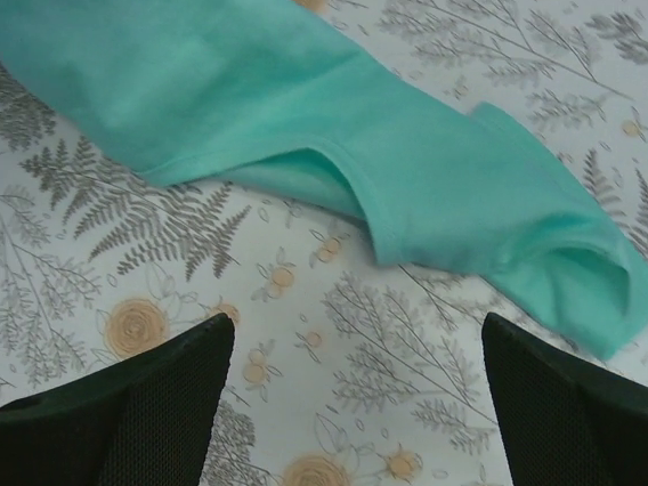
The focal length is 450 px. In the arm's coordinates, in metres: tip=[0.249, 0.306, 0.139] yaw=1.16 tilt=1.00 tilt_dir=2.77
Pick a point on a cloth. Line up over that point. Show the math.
Cloth: at (193, 83)
Where the gripper would land: (372, 324)
Error right in the picture ≈ -0.094 m
Error up in the picture ≈ 0.127 m
Picture right, in the arm's axes = (cos(yaw), sin(yaw)) = (cos(1.16), sin(1.16)) = (0.399, 0.917)
Picture up, in the arm's axes = (-sin(yaw), cos(yaw)) = (-0.917, 0.399)
Move = error right · picture right + error up · picture up = -0.094 · (0.399, 0.917) + 0.127 · (-0.917, 0.399) = (-0.154, -0.036) m
Goal = tip + move = (0.249, 0.306) + (-0.154, -0.036) = (0.095, 0.270) m
Length of the move = √((-0.154)² + (-0.036)²) = 0.158 m
Lined up to begin with (within 0.02 m)? 0.158 ≥ 0.02, so no
